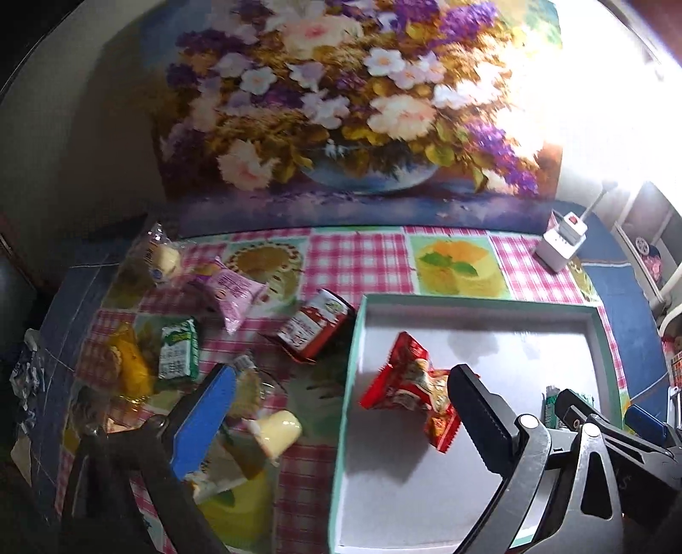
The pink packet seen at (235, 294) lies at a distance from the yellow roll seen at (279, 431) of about 143 mm.
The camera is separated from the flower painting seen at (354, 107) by 244 mm.
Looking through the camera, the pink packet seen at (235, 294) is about 253 mm away.
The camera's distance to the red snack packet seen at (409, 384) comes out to 173 mm.
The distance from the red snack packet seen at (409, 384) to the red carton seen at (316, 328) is 97 mm.
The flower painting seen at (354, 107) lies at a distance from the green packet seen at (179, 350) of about 325 mm.
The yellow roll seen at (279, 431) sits 177 mm from the camera.
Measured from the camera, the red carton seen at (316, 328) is 231 mm away.
